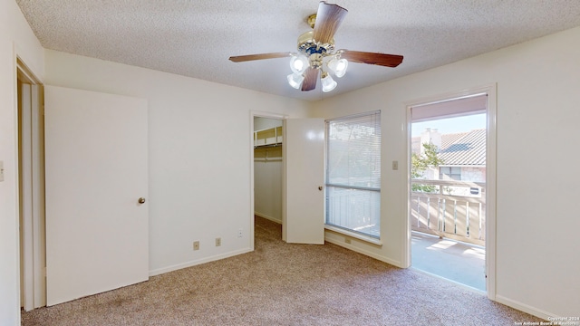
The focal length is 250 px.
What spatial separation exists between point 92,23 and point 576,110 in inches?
145

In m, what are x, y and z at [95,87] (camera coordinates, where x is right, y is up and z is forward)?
(-1.93, 0.75, 2.46)

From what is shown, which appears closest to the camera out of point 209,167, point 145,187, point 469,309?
point 469,309

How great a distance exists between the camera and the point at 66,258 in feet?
7.34

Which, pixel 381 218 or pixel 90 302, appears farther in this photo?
pixel 381 218

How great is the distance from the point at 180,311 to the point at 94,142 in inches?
68.2

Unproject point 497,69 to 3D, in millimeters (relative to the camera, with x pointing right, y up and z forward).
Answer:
(1889, 852, 2250)

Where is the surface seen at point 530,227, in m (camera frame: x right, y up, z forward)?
(2.03, -0.55, 2.09)

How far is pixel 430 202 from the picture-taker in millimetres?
4492

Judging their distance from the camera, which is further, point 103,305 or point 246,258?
point 246,258

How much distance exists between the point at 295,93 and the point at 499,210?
109 inches

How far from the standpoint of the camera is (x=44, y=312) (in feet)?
6.79

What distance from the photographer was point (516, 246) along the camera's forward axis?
7.12 feet

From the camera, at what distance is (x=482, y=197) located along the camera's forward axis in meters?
3.86

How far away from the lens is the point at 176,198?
292cm

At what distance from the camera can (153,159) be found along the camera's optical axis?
277cm

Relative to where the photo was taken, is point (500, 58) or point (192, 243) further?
point (192, 243)

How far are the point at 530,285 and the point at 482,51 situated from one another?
82.1 inches

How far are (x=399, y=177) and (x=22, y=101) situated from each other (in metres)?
3.77

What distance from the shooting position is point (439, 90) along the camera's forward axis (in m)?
2.66

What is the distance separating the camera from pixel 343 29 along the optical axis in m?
1.90

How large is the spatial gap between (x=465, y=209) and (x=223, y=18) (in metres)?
4.40

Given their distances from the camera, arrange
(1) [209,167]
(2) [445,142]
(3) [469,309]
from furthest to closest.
(2) [445,142]
(1) [209,167]
(3) [469,309]
